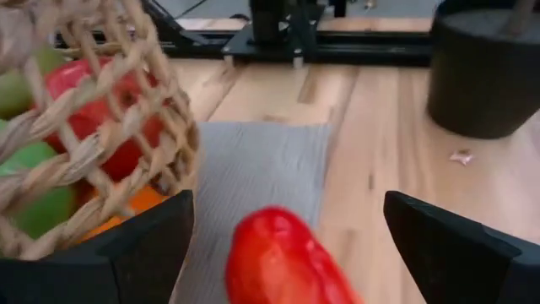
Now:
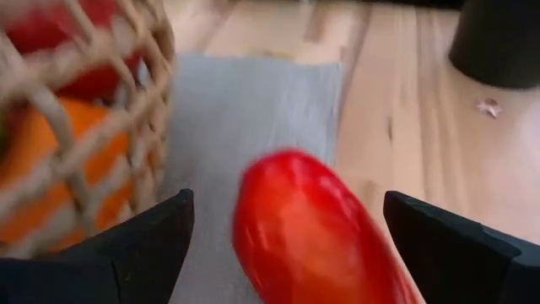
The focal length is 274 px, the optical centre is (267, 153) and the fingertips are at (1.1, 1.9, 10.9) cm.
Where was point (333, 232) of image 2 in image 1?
[302, 279]
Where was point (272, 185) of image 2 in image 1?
[256, 238]
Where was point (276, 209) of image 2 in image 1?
[257, 257]
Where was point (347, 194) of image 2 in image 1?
[317, 247]
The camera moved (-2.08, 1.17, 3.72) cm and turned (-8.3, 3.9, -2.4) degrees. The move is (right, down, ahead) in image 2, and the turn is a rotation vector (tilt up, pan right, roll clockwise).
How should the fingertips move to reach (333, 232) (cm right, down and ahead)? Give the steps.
Match in image 1: (302, 279)
Lens distortion: small
With the camera's turn undone = (302, 279) rotated by (8.3, -3.9, 2.4) degrees = (278, 234)
Parallax in x = 278 - 333 = -55 px
Pixels from centre = 278 - 267 = 11 px
Depth = (focal length * move right - pixels from centre * move ahead) / parallax = (274 * (-2.08) - 11 * 3.72) / (-55) = (-569.92 - 40.92) / (-55) = -610.84 / (-55) = 11.1 cm
Right of the camera = (x - centre x) * depth / focal length = (333 - 267) * 11.1 / 274 = 2.7 cm
Down from the camera = (y - centre y) * depth / focal length = (232 - 153) * 11.1 / 274 = 3.2 cm
Offset = (right, down, depth) - fingertips = (2.7, 3.2, 11.1) - (1.1, 1.9, 10.9) = (1.6, 1.3, 0.2) cm
Between the fingers? maybe
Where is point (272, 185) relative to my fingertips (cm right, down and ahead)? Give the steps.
Match in image 1: (256, 238)
Lens distortion: small
With the camera's turn undone = (256, 238) rotated by (8.3, -3.9, 2.4) degrees = (235, 196)
Parallax in x = 235 - 272 = -37 px
Pixels from centre = 235 - 267 = -32 px
Depth = (focal length * move right - pixels from centre * move ahead) / parallax = (274 * (-2.08) - (-32) * 3.72) / (-37) = (-569.92 - (-119.04)) / (-37) = -450.88 / (-37) = 12.2 cm
Right of the camera = (x - centre x) * depth / focal length = (272 - 267) * 12.2 / 274 = 0.2 cm
Down from the camera = (y - centre y) * depth / focal length = (185 - 153) * 12.2 / 274 = 1.4 cm
Offset = (right, down, depth) - fingertips = (0.2, 1.4, 12.2) - (1.1, 1.9, 10.9) = (-0.9, -0.5, 1.3) cm
Between the fingers? maybe
